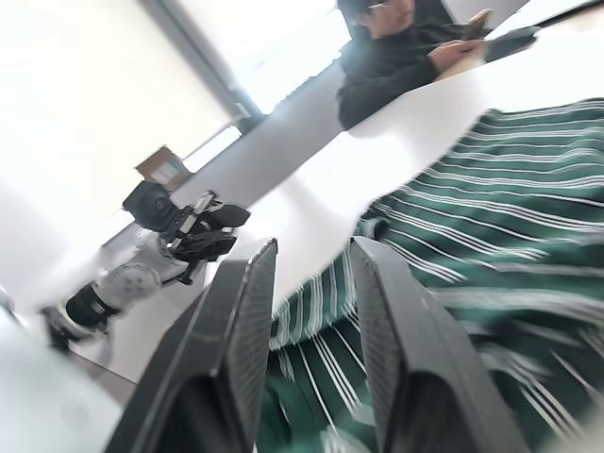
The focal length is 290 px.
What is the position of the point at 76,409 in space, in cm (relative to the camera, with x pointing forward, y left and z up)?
(24.8, 20.0, -14.9)

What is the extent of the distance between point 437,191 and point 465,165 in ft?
0.152

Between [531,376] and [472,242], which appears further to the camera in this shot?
[472,242]

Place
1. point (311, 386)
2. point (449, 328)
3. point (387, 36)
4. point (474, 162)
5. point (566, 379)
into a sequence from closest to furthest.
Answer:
1. point (449, 328)
2. point (566, 379)
3. point (311, 386)
4. point (474, 162)
5. point (387, 36)

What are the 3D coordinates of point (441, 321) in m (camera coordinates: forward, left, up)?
(0.062, -0.029, -0.018)

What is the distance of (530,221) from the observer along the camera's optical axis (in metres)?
0.209

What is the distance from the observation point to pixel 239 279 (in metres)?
0.070

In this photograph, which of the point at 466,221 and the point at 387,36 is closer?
the point at 466,221

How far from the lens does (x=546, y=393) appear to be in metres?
0.133

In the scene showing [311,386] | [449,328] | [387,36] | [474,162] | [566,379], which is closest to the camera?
[449,328]

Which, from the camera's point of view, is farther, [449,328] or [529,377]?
[529,377]

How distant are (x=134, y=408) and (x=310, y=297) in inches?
10.55

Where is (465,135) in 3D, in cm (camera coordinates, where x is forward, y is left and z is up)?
(38.4, -21.4, 13.7)

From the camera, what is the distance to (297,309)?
315 mm

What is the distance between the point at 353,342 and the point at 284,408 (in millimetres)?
72

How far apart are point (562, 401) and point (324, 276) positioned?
0.228 m

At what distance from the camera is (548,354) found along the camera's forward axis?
143mm

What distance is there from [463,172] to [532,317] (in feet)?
0.700

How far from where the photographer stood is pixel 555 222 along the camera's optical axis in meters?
0.194

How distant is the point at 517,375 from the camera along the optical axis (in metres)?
0.145

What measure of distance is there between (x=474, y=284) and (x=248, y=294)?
6.90 inches

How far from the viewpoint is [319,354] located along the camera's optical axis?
24.0 cm

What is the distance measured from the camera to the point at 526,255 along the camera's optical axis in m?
0.180
